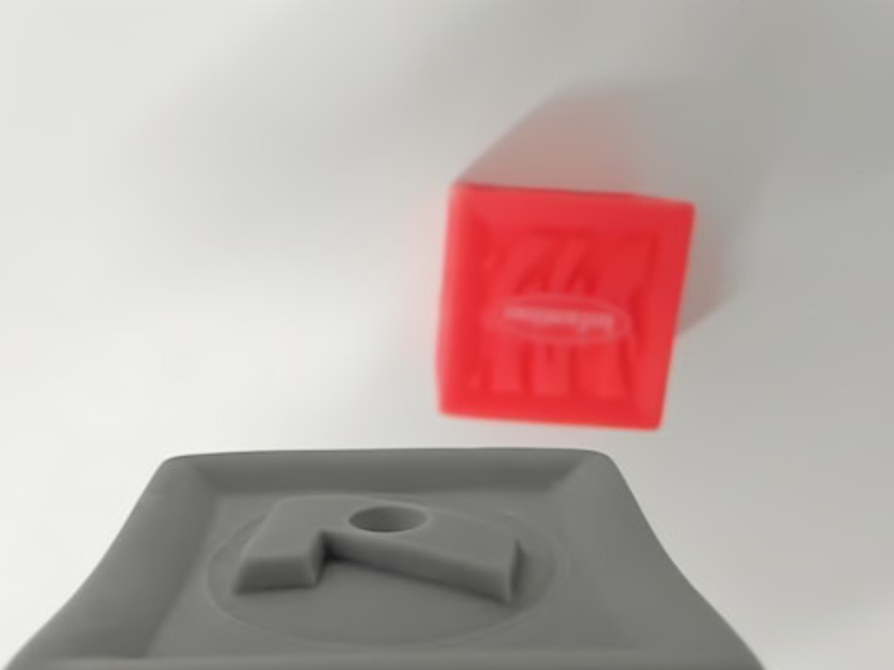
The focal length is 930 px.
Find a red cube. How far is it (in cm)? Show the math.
Position in the image: (562, 277)
Opposite edges: (444, 296), (676, 315)
Size in the image = sqrt((676 - 444)^2 + (315 - 296)^2) = 233 px
True size: about 5.5 cm
Distance from the camera = focal length * true size / size in the image = 930 * 5.5 / 233 = 22.0 cm
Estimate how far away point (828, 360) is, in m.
0.274
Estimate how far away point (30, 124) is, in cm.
25.7
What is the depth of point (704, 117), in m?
0.255
